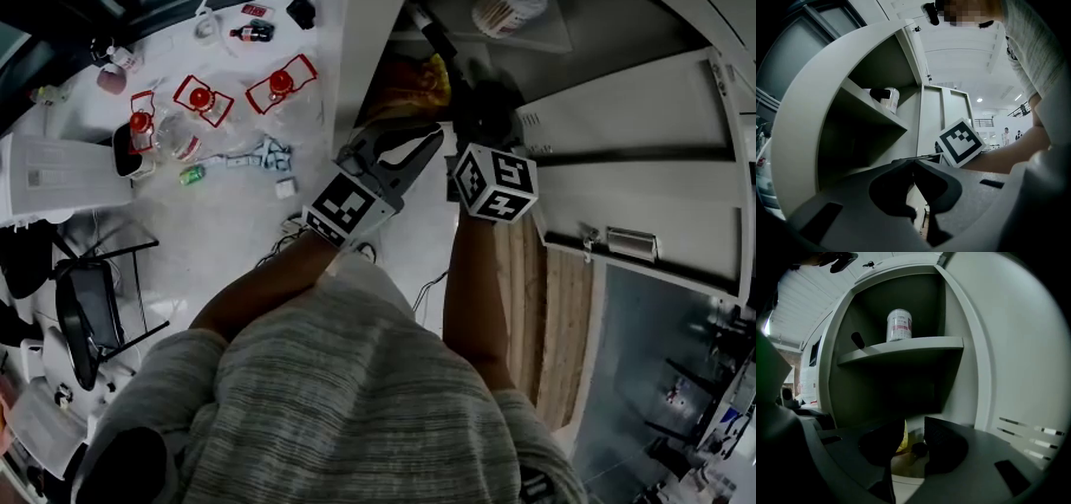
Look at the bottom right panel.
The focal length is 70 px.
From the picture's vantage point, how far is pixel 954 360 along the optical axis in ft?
0.504

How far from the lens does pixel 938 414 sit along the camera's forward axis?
28.4 cm

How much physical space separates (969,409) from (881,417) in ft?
0.998

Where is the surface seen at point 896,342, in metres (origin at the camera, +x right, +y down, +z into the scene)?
(-0.029, -0.066, 0.119)

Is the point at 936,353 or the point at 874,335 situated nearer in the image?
the point at 936,353

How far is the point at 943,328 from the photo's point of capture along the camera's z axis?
0.199 m

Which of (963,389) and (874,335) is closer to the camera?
(963,389)

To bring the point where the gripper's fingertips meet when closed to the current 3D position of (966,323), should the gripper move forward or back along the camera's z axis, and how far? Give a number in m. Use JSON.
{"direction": "back", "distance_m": 0.022}

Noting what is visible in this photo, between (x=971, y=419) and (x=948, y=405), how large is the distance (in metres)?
0.116

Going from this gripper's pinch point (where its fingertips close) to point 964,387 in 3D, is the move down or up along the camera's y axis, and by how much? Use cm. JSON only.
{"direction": "up", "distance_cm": 3.8}

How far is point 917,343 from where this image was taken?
11.5 cm

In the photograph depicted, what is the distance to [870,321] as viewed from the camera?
0.257 metres

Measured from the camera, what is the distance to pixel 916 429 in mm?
193

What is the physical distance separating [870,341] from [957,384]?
35.7cm

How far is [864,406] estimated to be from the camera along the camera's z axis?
23.5 centimetres

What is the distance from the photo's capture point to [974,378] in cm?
8.8

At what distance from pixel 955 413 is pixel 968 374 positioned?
0.328 ft

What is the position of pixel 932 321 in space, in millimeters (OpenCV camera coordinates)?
(102, -306, 326)

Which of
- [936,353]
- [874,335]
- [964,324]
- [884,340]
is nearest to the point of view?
[964,324]

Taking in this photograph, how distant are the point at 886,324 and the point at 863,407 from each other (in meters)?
0.405

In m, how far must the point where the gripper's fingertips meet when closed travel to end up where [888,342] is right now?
0.129

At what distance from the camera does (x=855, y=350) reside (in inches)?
7.84

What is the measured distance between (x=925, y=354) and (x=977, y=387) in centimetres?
13.3

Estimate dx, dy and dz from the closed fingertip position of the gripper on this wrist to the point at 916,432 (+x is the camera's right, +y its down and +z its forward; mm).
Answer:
(16, 91, 72)

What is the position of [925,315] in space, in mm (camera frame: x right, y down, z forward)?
(57, -303, 282)

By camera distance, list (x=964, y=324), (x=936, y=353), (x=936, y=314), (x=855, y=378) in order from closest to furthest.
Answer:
(x=964, y=324)
(x=936, y=353)
(x=855, y=378)
(x=936, y=314)

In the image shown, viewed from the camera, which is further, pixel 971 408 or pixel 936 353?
pixel 936 353
